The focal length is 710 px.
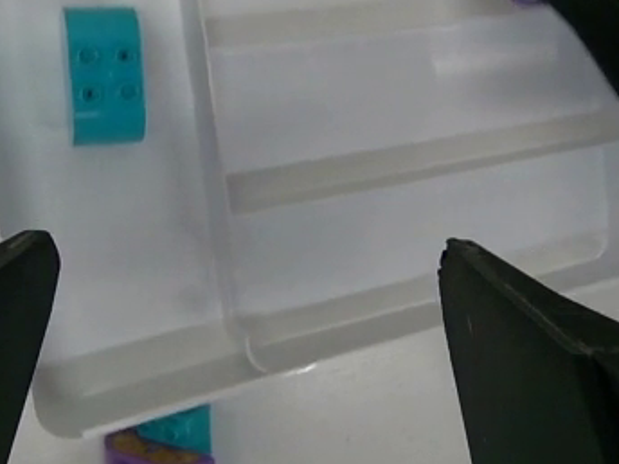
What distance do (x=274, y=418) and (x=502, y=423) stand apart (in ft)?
0.98

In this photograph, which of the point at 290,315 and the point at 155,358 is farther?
the point at 290,315

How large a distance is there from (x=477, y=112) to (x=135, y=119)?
0.683ft

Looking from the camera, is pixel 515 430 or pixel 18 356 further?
pixel 18 356

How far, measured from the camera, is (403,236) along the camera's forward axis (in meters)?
0.41

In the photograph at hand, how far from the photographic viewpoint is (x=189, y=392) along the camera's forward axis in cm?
34.1

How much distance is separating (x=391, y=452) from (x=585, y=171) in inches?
8.34

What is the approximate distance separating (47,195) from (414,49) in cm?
21.2

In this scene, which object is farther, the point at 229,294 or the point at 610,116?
the point at 610,116

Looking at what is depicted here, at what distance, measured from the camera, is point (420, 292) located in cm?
42.1

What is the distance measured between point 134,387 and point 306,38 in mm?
200

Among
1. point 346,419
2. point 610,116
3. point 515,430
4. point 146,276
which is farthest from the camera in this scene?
point 610,116

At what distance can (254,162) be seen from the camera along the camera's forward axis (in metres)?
0.37

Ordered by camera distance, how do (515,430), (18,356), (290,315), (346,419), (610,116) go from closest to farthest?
(515,430)
(18,356)
(290,315)
(346,419)
(610,116)

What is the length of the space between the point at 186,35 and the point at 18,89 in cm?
8.4

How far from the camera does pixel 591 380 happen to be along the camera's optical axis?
0.08 metres

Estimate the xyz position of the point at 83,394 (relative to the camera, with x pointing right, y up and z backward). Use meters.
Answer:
(-0.112, -0.080, -0.352)

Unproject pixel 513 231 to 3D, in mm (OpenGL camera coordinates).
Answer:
(124, 1, -440)

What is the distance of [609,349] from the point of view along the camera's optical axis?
0.295 feet

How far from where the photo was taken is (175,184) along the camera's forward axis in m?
0.35

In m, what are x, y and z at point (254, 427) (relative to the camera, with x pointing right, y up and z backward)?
(-0.031, -0.106, -0.397)

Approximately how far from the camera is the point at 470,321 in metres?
0.13

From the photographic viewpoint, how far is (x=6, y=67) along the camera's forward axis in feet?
1.03
